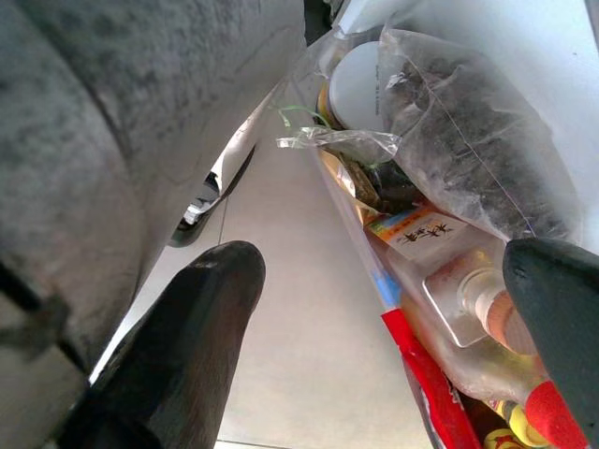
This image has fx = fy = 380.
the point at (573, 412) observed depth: 8 cm
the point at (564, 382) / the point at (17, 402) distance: 10 cm
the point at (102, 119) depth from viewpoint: 6 cm
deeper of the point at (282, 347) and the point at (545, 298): The point at (282, 347)
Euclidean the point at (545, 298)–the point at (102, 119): 10 cm
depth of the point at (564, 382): 8 cm
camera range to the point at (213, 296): 7 cm
